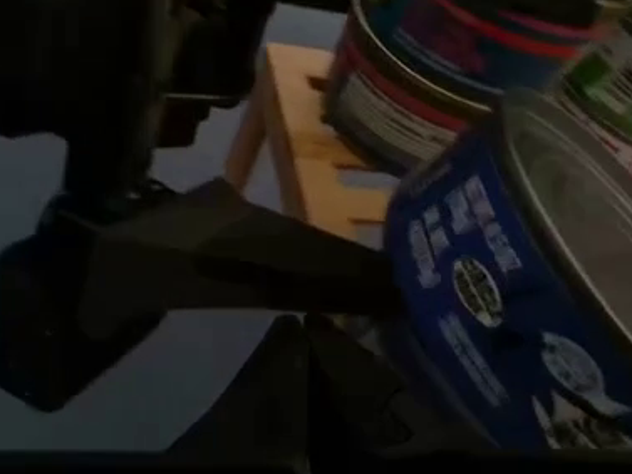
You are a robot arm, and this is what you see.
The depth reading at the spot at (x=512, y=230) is 102 millimeters.
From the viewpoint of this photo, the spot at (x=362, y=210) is 205 millimeters away.
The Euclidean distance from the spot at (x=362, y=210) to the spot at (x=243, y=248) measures 95 millimeters.
